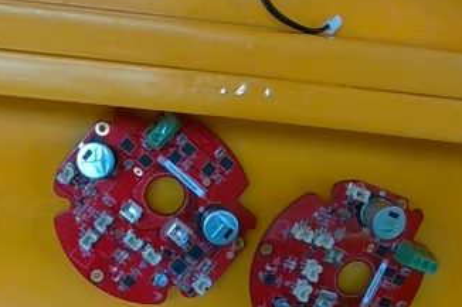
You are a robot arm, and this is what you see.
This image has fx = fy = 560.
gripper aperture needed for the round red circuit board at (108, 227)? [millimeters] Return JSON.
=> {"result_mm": 91}
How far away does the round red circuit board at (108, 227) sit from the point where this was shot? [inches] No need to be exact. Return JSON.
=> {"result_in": 10}
